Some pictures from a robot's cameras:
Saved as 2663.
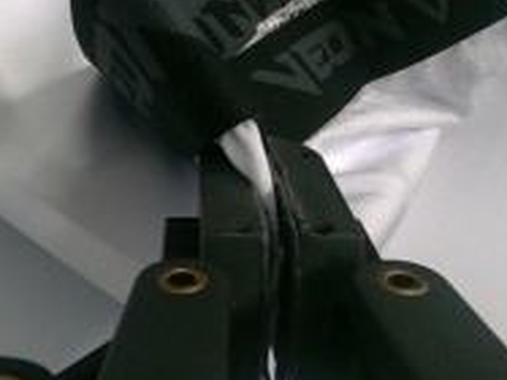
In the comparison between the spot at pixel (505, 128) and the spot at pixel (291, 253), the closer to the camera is the spot at pixel (291, 253).
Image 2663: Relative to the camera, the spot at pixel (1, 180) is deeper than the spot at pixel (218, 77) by 4.3 centimetres.
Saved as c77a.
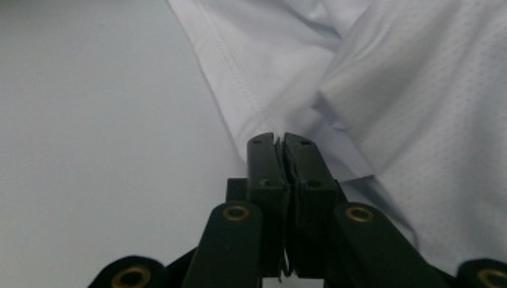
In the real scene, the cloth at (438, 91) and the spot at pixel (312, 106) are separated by 3.7 centimetres, point to point.
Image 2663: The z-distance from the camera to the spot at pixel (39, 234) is 14.2 centimetres.
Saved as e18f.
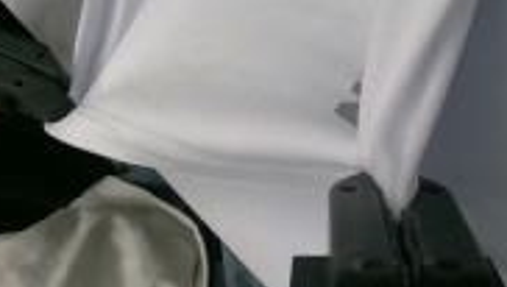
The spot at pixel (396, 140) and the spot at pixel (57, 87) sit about 15.2 centimetres from each other.
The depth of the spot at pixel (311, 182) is 16.1 centimetres.
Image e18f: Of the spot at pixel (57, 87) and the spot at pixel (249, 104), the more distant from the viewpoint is the spot at pixel (57, 87).
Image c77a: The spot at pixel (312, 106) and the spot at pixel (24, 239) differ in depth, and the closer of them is the spot at pixel (312, 106).
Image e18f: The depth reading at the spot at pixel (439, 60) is 10.5 centimetres.
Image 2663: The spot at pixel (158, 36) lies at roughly 9.6 centimetres from the camera.
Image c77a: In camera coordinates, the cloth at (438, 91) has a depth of 9.5 centimetres.
